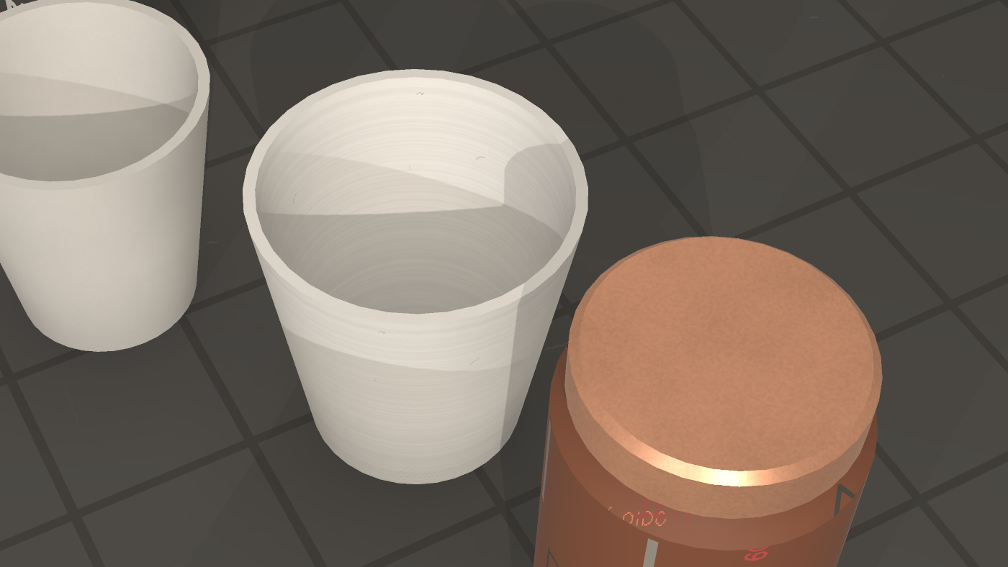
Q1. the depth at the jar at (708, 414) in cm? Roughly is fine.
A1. roughly 34 cm

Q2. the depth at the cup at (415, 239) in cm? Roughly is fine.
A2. roughly 50 cm

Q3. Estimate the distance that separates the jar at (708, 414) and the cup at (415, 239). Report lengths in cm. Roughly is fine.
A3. roughly 18 cm

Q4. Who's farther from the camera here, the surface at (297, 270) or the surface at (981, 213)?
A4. the surface at (981, 213)

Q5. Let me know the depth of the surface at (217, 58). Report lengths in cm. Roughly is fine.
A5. roughly 59 cm

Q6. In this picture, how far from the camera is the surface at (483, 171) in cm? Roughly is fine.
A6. roughly 48 cm

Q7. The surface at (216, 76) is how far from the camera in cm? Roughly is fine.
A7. roughly 58 cm

